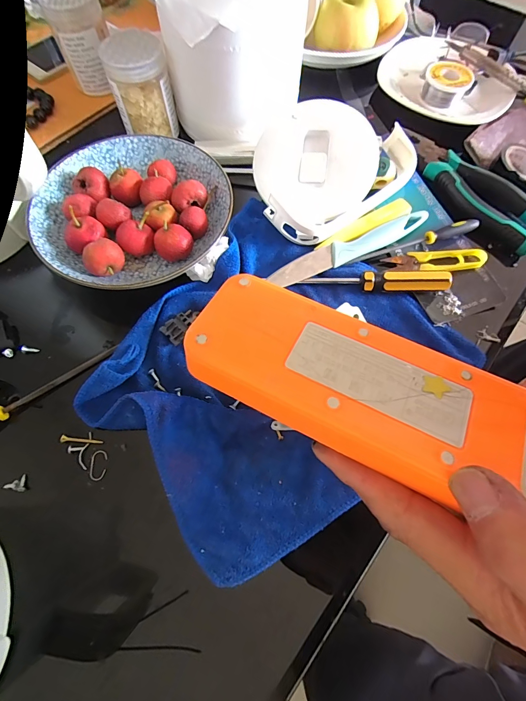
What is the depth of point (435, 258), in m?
0.307
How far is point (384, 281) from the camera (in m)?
0.290
